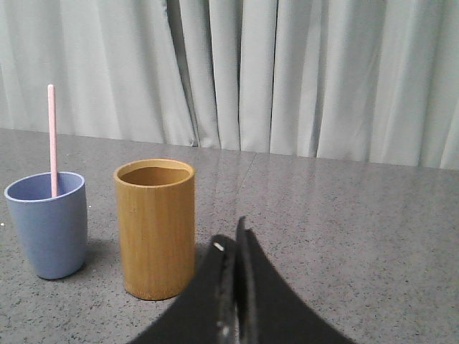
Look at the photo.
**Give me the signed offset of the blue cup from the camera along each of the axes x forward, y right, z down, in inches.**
(14.5, -7.2, 2.5)

